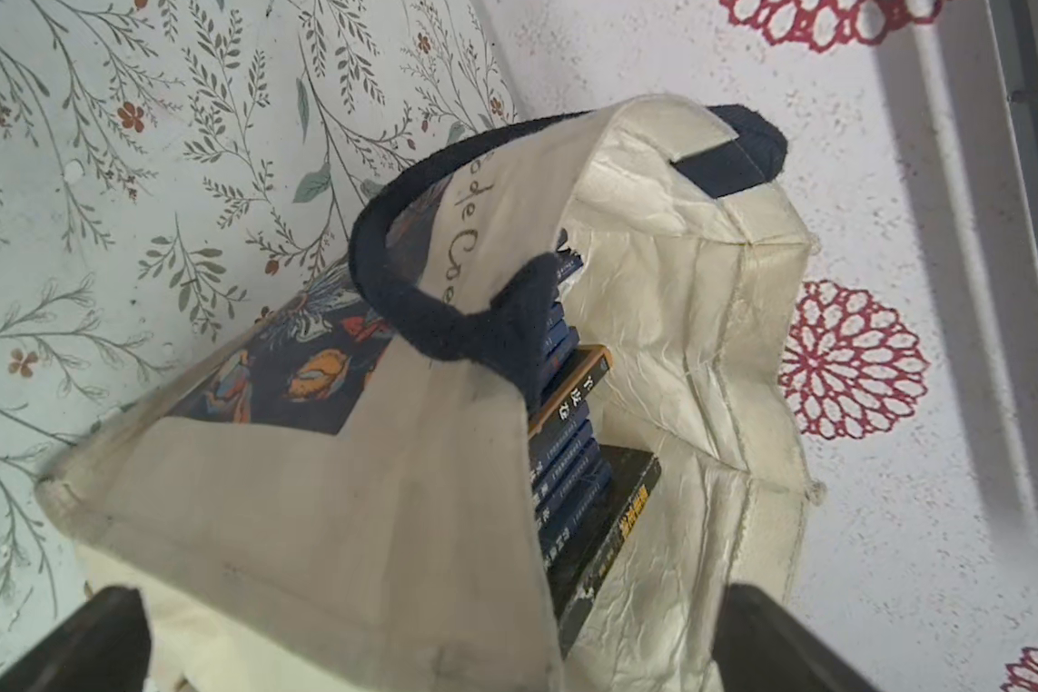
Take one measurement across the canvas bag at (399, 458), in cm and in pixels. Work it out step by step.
Actual size ≈ 36.6 cm
Edges: (62, 458), (802, 458)
Apparent size = 802 - 62 = 740 px
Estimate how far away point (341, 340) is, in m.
0.25
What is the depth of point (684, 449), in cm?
38.2
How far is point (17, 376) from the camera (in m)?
0.27
